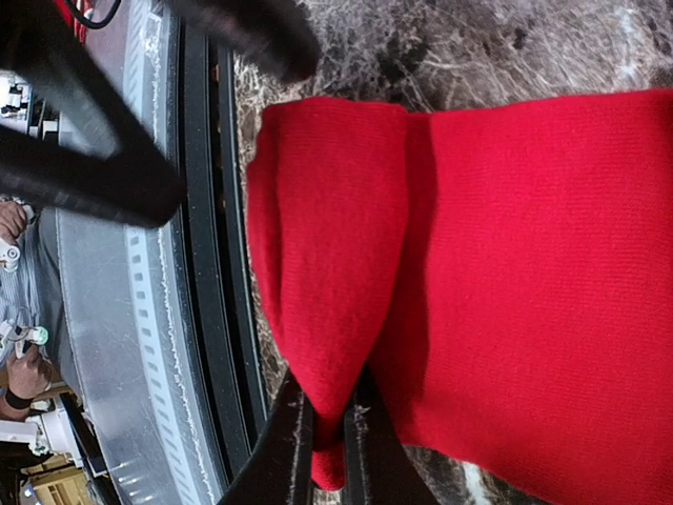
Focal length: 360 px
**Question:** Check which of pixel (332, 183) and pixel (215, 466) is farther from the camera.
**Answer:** pixel (215, 466)

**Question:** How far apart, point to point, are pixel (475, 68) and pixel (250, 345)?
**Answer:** 114 millimeters

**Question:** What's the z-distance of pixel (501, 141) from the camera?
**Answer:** 61 millimeters

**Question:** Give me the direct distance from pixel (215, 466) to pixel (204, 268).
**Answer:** 110 millimeters

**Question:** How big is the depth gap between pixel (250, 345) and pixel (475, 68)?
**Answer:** 62 millimeters

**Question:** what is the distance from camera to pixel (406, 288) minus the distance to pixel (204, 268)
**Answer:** -66 millimeters

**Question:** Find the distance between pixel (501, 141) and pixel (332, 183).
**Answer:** 34 millimeters

